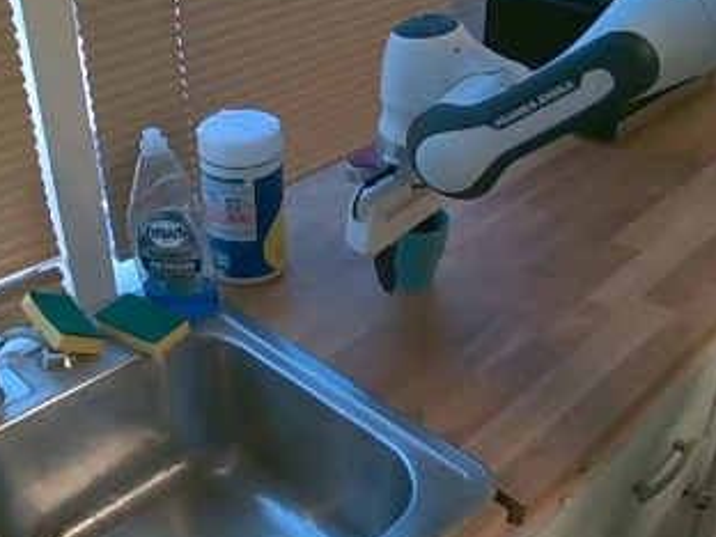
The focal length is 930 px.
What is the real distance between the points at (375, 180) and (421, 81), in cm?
12.4
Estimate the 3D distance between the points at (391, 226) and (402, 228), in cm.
2.6
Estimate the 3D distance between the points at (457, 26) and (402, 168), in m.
0.17
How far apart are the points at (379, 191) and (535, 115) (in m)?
0.24
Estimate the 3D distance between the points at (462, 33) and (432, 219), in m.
0.27
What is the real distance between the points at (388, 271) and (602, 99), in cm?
39.3
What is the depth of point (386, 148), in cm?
102.3
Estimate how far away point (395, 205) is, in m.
1.04
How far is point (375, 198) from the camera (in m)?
1.01
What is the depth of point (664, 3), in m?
0.76
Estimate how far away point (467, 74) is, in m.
0.95
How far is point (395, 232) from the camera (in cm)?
106.7
